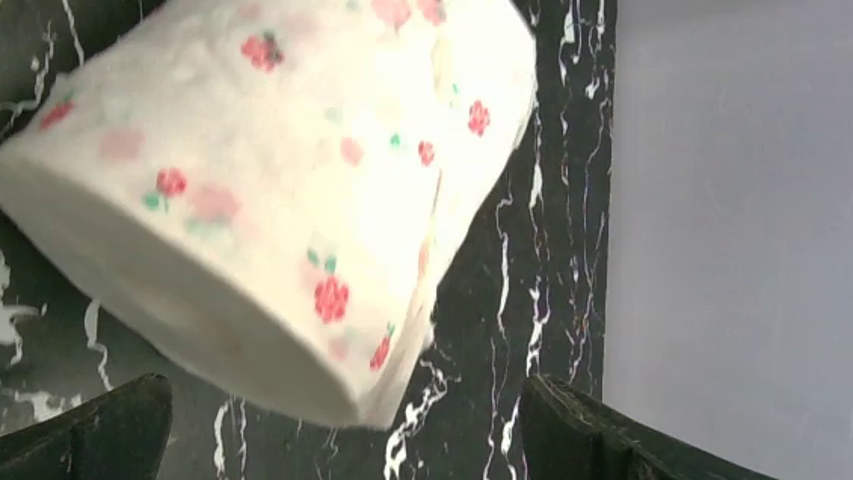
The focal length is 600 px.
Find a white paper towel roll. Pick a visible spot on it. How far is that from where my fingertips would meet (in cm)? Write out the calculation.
Where the fingertips would meet: at (344, 385), depth ≈ 14.9 cm
White paper towel roll: at (260, 177), depth ≈ 12.0 cm
Forward = object depth − fingertip depth = 12.0 − 14.9 = -2.9 cm
Right of the fingertips ≈ -1.5 cm
Down from the fingertips ≈ -4.5 cm
Straight-line distance = √(forward² + right² + down²) = √((-2.9)² + (-1.5)² + (-4.5)²) = 5.6 cm
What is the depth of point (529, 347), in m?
0.39
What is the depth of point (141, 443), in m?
0.13
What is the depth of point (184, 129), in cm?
11.9
